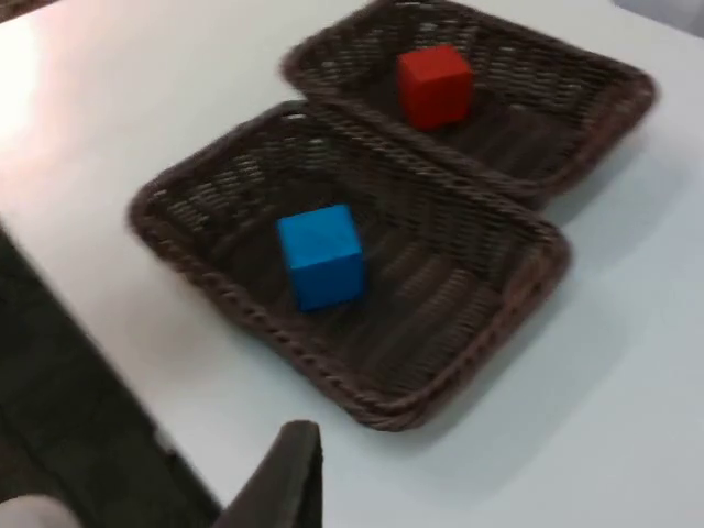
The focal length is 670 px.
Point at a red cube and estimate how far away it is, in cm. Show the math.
Position in the image: (435, 84)
Edges: (427, 48), (444, 124)
Apparent size = √((444 − 427)² + (124 − 48)²) = 78 px
Real size ≈ 6.8 cm
Distance from the camera = focal length × real size / apparent size = 670 × 6.8 / 78 = 58.4 cm
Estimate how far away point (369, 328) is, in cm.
47.1
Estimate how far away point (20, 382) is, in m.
1.396
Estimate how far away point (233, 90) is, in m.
0.698
